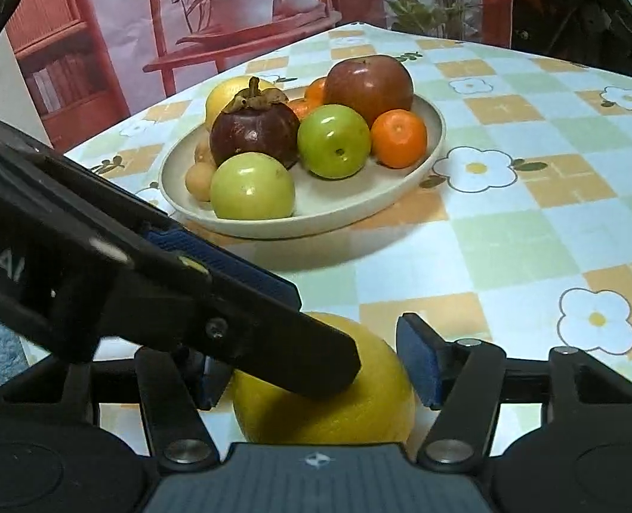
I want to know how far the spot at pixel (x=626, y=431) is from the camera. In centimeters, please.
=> About 5.2 centimeters.
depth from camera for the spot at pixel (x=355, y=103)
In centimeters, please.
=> About 27.2 centimeters.
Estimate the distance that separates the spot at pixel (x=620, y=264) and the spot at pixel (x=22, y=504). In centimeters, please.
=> About 23.5 centimeters.
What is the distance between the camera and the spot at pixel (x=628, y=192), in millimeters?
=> About 220 millimeters.
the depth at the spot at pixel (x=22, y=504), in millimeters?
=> About 39 millimeters.
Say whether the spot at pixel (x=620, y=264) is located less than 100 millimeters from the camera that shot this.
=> Nope.
